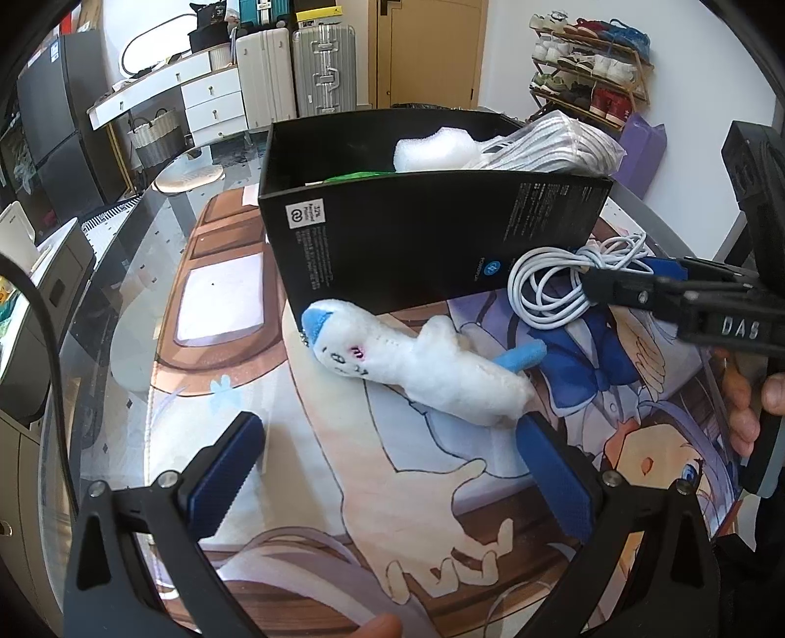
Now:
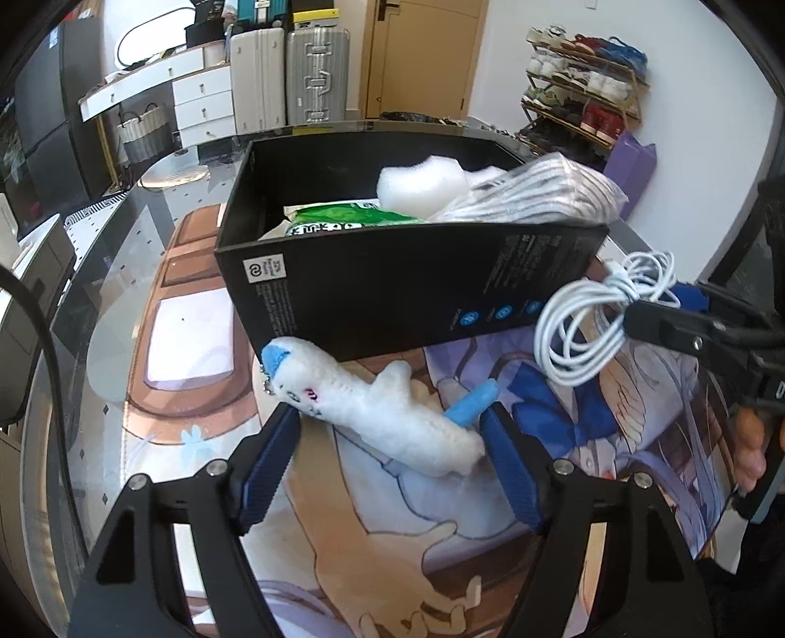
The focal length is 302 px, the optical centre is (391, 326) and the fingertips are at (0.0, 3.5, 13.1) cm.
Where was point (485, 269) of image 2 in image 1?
[503, 217]
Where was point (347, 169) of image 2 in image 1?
[366, 146]
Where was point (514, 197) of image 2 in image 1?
[522, 153]
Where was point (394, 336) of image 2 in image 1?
[422, 288]
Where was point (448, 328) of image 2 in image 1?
[472, 278]
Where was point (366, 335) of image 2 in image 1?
[397, 287]
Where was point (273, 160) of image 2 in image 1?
[296, 139]
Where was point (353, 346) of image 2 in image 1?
[386, 299]
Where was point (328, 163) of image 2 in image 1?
[348, 140]
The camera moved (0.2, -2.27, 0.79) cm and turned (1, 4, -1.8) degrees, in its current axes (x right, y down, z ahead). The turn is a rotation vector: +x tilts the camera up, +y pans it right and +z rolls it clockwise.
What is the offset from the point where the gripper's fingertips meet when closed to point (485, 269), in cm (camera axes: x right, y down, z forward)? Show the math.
In image 1: (503, 217)
Lens distortion: too large to triangulate
Depth by eye: about 11.6 cm
Right of the camera: about 3.8 cm
Down from the camera: about -2.3 cm
From the fingertips = (right, down, depth) - fingertips = (3.8, -2.3, 11.6) - (0.0, 3.5, 13.1) = (3.8, -5.8, -1.5) cm
Would the fingertips close on that exact spot? no
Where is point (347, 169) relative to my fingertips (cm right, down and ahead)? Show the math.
In image 1: (366, 146)
Lens distortion: too large to triangulate
Depth by eye: about 17.3 cm
Right of the camera: about -2.8 cm
Down from the camera: about -10.0 cm
From the fingertips = (right, down, depth) - fingertips = (-2.8, -10.0, 17.3) - (0.0, 3.5, 13.1) = (-2.8, -13.5, 4.2) cm
Would the fingertips close on that exact spot? no
